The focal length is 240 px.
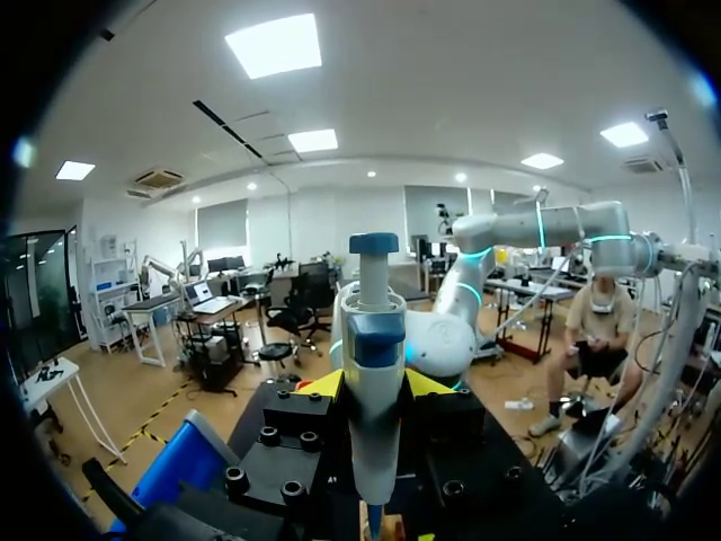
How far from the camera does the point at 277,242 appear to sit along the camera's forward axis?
5.092 metres

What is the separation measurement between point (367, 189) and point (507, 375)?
462.5 cm

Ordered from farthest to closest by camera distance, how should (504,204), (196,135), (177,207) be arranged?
(504,204)
(177,207)
(196,135)

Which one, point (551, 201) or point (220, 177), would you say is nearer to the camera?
point (220, 177)

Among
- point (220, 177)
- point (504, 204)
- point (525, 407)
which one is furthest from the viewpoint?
point (504, 204)

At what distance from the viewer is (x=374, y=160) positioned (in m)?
3.470

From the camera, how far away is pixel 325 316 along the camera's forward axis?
390.5 cm

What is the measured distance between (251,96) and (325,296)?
8.419 feet

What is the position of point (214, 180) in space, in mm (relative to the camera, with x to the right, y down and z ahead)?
(-2759, -1769, 3244)

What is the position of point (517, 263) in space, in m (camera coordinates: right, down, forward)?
(2.666, -0.346, 3.817)

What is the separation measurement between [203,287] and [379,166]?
3253 mm

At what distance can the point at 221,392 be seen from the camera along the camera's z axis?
66.85 inches

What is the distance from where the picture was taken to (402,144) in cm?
304.7

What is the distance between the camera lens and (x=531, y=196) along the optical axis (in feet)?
16.397

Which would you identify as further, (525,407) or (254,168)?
(254,168)

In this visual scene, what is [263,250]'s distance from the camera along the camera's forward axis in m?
5.085

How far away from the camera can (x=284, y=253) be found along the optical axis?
5.140 m

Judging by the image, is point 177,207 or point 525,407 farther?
point 177,207

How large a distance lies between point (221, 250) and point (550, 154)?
7.032 m

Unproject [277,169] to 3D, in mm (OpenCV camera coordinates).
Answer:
(-1537, -1824, 3362)

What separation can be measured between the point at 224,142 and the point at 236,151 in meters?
0.359

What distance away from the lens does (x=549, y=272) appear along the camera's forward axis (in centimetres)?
309.7

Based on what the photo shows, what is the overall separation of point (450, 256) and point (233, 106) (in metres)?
4.815
